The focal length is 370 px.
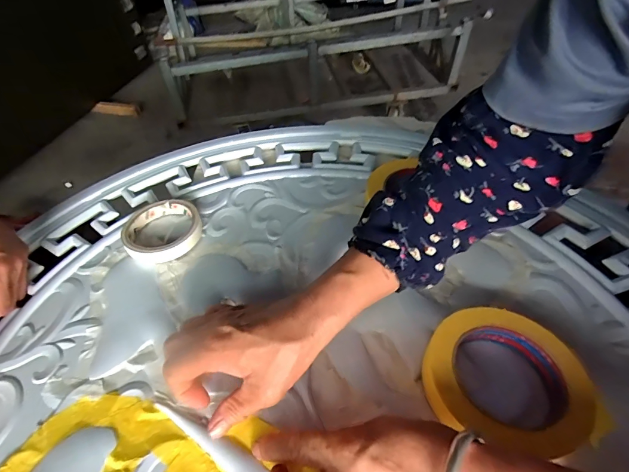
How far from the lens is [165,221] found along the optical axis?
463 millimetres

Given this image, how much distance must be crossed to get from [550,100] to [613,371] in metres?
0.23

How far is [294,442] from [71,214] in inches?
16.95

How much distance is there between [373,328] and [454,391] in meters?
0.09

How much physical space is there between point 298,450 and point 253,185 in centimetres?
34.4

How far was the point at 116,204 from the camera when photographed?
0.51 m

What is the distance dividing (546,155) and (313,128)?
0.36 meters

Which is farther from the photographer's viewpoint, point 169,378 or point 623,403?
point 623,403

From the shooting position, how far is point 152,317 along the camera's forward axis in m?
0.36

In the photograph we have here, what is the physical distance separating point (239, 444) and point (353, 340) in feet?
0.42

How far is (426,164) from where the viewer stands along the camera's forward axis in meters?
0.32

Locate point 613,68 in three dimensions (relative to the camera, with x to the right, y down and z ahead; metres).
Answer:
(0.182, -0.103, 0.239)

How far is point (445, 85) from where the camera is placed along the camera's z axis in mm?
2348

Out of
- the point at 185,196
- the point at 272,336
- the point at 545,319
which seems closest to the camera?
the point at 272,336

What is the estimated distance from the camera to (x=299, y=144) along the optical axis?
574mm

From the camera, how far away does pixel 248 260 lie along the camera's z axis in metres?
0.41

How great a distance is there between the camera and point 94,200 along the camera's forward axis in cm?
49.6

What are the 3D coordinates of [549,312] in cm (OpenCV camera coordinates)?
(21.8, 7.2, 36.0)

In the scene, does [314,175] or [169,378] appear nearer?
[169,378]

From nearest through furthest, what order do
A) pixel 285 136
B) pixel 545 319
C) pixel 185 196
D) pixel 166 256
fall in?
pixel 545 319, pixel 166 256, pixel 185 196, pixel 285 136

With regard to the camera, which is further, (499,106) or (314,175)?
(314,175)

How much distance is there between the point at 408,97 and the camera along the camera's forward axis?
238.8cm

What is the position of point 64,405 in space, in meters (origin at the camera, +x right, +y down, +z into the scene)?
(-0.219, 0.148, 0.306)
